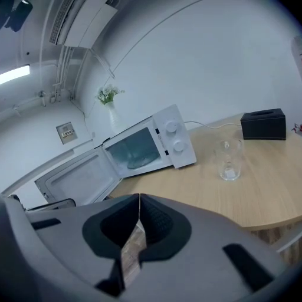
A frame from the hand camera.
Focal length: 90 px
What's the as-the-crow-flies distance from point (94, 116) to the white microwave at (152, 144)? 213.9 centimeters
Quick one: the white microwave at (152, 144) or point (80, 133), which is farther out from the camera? point (80, 133)
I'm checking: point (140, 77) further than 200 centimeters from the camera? no
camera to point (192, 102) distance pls 90.4 centimeters
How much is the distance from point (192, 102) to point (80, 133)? 284.8 centimeters
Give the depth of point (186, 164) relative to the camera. 36.6 centimeters
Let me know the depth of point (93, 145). 243.3 centimeters
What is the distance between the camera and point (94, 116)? 196.7 centimeters
